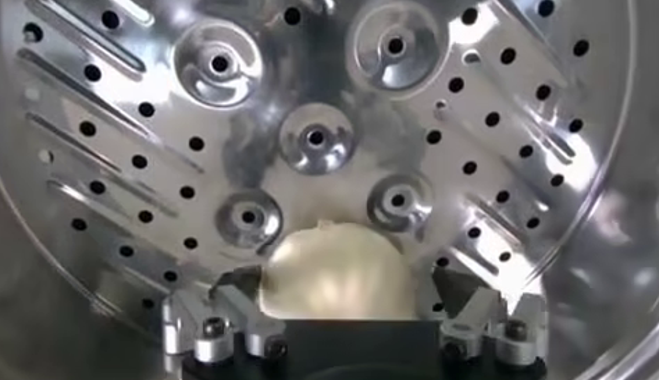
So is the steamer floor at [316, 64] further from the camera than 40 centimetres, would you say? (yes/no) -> no
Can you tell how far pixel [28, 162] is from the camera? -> The depth is 19.7 centimetres.
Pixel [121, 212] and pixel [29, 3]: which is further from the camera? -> Pixel [121, 212] is further away.
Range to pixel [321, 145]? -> Close to 20.2 centimetres.
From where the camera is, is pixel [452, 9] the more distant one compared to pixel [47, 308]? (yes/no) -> no
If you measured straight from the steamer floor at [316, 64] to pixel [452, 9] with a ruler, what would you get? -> Somewhere around 5.8 centimetres.
